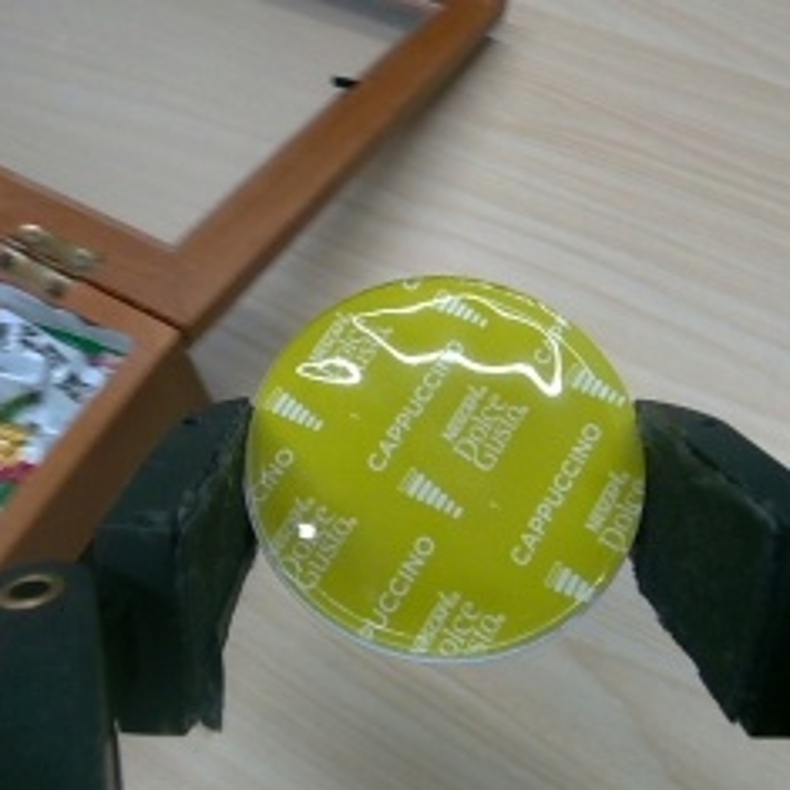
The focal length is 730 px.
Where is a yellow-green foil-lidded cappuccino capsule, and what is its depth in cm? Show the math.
Position in the image: (442, 468)
Endpoints: (445, 280), (445, 657)
Size in pixels = 657 − 280 = 377 px
Physical size ≈ 4.9 cm
Depth = focal length × physical size / size in pixels = 730 × 4.9 / 377 = 9.5 cm
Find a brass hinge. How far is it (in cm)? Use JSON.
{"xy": [31, 253], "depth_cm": 17.4}
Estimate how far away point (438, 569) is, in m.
0.089
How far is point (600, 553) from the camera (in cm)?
9.0
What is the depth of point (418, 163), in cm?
25.3
